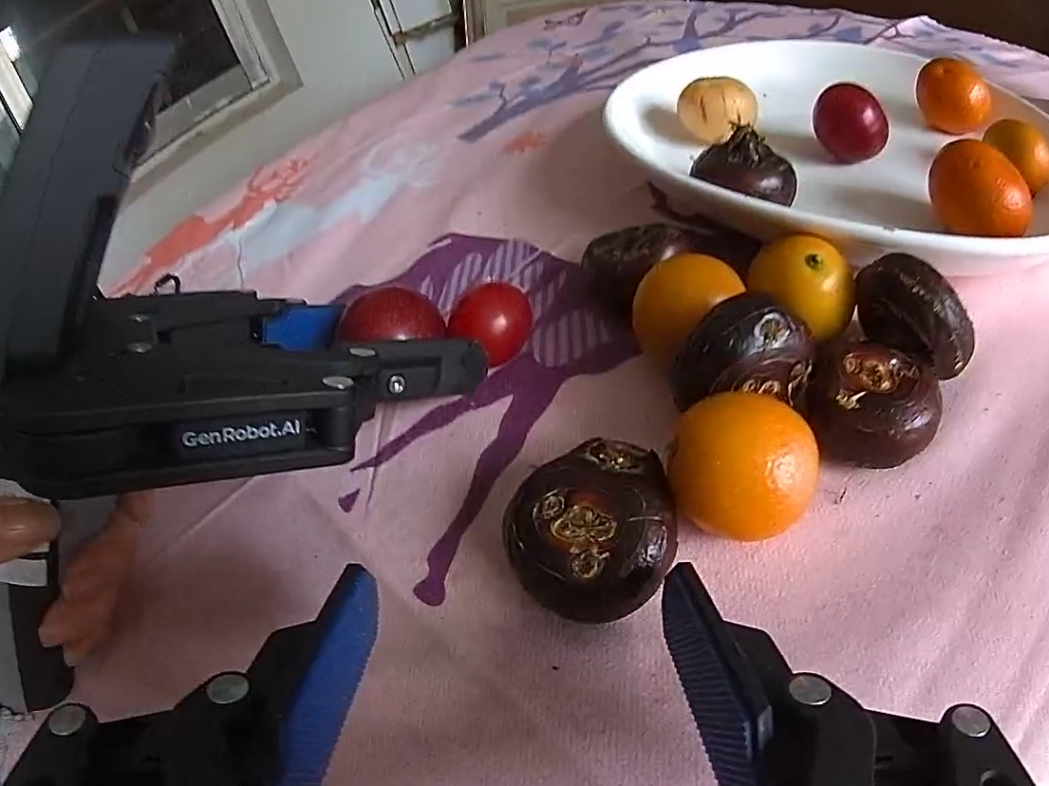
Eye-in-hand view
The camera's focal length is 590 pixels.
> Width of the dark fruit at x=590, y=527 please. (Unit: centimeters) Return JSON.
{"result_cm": 4.0}
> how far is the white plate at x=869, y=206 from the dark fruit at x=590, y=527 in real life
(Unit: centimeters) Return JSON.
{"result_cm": 19.1}
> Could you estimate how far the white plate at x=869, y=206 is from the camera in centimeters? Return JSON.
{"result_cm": 20.5}
